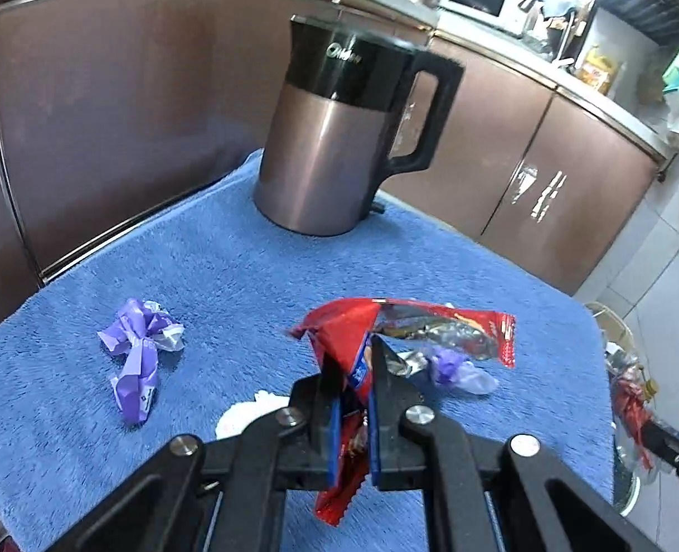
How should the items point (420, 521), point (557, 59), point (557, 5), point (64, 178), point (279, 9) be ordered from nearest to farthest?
point (420, 521) < point (64, 178) < point (279, 9) < point (557, 5) < point (557, 59)

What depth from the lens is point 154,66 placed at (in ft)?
0.956

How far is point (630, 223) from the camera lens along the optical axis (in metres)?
0.842

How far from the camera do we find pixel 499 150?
1.004 meters

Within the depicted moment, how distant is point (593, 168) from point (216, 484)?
1.228 meters

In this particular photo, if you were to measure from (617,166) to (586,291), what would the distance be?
1.538 ft

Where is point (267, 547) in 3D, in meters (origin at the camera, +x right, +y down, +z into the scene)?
(-0.013, 0.048, 0.045)

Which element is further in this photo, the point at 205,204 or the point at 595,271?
the point at 595,271

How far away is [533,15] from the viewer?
0.935m

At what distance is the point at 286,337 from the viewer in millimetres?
294

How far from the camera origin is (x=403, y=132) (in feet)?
3.738

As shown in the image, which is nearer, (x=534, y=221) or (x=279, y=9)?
(x=279, y=9)

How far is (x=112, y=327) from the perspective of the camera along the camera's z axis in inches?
9.35

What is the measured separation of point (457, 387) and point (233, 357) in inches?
7.51

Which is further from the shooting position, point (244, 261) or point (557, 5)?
point (557, 5)

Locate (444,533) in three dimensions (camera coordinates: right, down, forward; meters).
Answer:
(0.018, 0.046, 0.045)

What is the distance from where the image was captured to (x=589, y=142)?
81.8cm

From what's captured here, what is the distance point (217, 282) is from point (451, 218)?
3.562ft

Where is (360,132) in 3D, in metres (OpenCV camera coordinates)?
(0.022, -0.150, 0.338)

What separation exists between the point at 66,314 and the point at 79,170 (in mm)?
162

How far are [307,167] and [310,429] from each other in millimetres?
319

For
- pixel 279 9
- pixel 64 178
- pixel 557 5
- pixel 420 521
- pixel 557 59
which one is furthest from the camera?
pixel 557 59

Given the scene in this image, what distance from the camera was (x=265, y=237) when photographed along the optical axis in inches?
15.04
